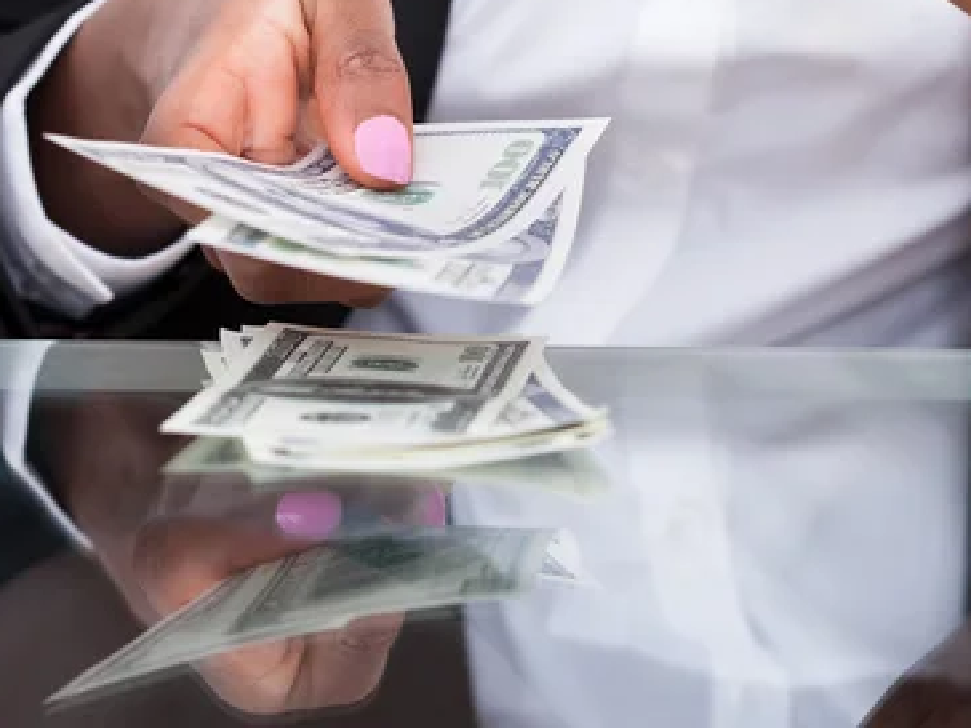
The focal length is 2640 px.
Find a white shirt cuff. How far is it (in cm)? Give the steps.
Location: (30, 225)
Endpoints: (12, 89), (84, 316)
Size in pixels = √((84 - 12)² + (316 - 89)²) = 238 px
True size ≈ 6.5 cm
Depth = focal length × true size / size in pixels = 2640 × 6.5 / 238 = 72.1 cm
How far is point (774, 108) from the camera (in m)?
0.77
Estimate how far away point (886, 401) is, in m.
0.54
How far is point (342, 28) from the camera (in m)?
0.59
